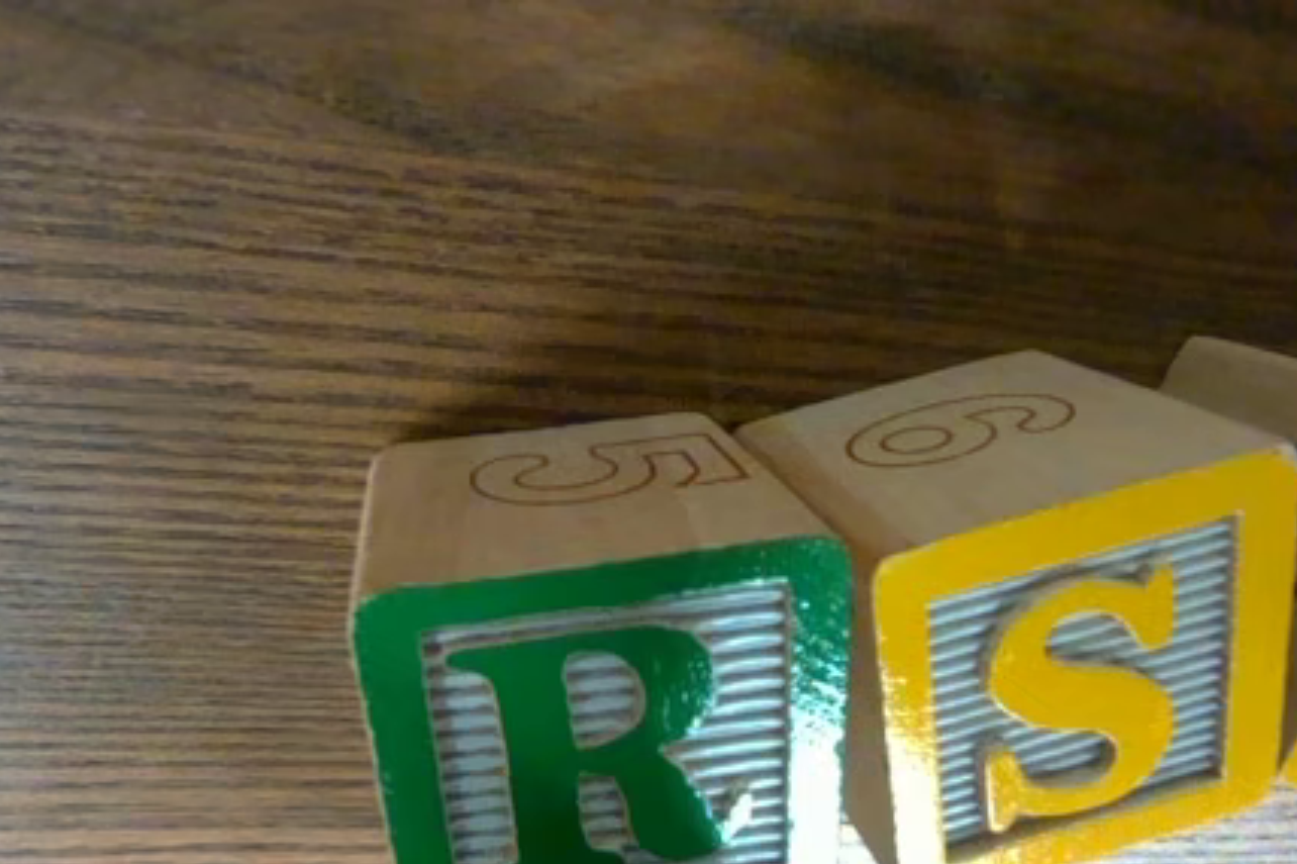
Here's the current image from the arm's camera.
**Question:** What width must the gripper clear to close on the yellow-faced cube at (1056, 510)?
Options: 0.032 meters | 0.047 meters
**Answer:** 0.032 meters

